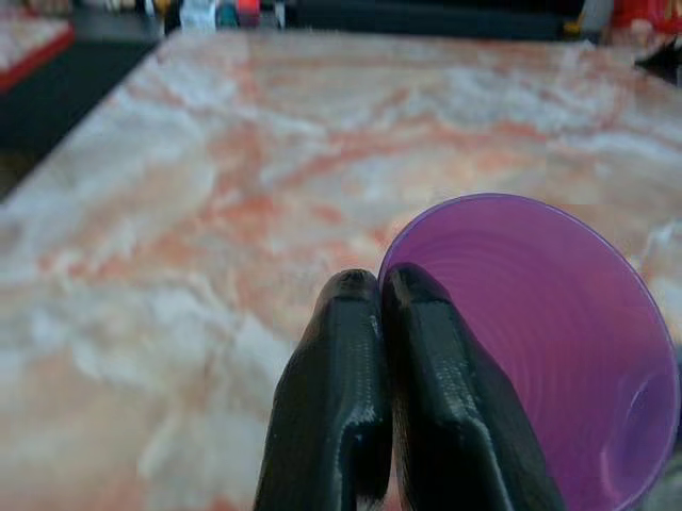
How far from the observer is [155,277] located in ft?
0.95

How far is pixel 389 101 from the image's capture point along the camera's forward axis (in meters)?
0.53

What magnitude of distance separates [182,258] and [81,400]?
11.3 centimetres

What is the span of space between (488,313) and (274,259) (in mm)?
195

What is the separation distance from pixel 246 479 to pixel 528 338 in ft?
0.47

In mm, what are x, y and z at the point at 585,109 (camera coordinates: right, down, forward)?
(303, -186, 543)

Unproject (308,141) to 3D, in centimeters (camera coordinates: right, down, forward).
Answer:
(-3.8, -11.8, 44.2)

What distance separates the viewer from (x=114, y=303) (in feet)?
0.89

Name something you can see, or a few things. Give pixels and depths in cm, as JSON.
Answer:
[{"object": "cup", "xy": [553, 319], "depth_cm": 13.1}]

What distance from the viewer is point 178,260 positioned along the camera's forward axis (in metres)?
0.30

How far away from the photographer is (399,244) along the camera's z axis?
11.7cm

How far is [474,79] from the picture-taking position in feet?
1.97

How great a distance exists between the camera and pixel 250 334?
0.843ft

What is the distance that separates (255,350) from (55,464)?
10.5 centimetres

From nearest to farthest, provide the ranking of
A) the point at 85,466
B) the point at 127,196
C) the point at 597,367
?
the point at 597,367 → the point at 85,466 → the point at 127,196

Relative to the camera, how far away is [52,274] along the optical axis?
28.9 cm

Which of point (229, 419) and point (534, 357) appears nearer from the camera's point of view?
point (534, 357)

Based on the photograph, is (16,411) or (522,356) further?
(16,411)
